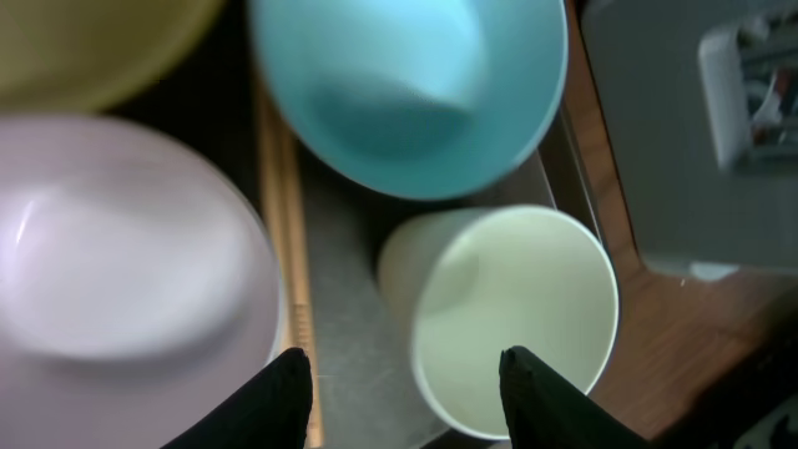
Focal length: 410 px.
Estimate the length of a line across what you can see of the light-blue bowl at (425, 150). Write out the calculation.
Real size ≈ 10.7 cm
Edges: (276, 99), (559, 99)
Size in pixels = 559 - 276 = 283 px
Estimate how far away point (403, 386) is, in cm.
21.3
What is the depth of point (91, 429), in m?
0.170
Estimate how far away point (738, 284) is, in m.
0.281
